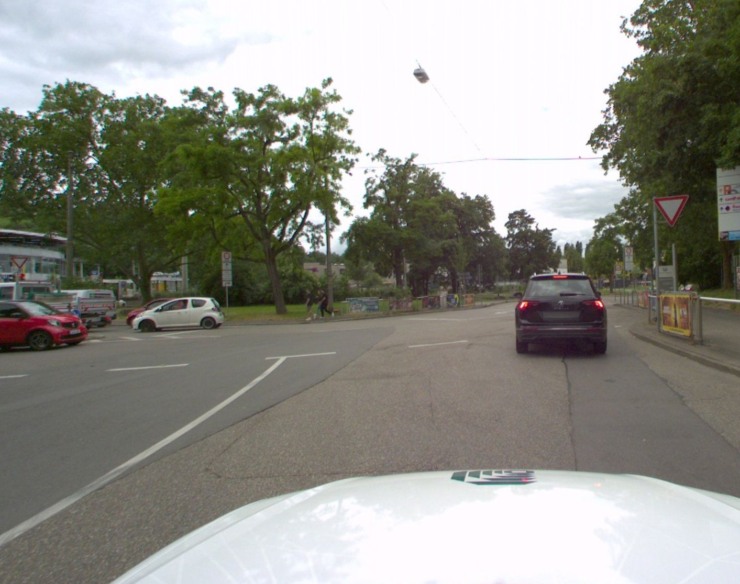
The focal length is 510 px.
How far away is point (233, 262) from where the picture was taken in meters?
33.0

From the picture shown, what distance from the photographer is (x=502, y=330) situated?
1418 centimetres

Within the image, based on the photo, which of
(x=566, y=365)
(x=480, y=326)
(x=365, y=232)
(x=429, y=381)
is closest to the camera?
(x=429, y=381)

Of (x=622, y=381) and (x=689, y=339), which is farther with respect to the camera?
(x=689, y=339)

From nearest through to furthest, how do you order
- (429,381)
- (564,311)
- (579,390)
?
(579,390) < (429,381) < (564,311)

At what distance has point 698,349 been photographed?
820cm

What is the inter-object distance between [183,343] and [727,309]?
1891cm

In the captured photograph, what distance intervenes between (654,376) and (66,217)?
46236 millimetres

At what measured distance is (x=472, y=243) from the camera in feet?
176

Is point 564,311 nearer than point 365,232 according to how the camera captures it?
Yes

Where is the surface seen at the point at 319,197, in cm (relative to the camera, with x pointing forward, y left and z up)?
(3133, 261, 556)

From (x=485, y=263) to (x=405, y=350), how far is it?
168 feet

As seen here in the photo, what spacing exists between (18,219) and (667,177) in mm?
46274

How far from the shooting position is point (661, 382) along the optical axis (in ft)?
20.7

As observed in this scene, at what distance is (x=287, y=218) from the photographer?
3372 cm

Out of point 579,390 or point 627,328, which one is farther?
point 627,328

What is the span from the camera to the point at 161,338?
63.7ft

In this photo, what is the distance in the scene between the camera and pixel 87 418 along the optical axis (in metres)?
7.08

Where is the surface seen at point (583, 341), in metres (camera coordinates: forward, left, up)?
(9.40, -4.24, -0.99)

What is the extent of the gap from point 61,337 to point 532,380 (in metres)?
16.5

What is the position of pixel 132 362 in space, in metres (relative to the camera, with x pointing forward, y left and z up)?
(12.71, 4.95, -1.53)

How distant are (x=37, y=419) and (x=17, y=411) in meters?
0.91

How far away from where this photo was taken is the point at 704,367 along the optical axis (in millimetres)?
7233
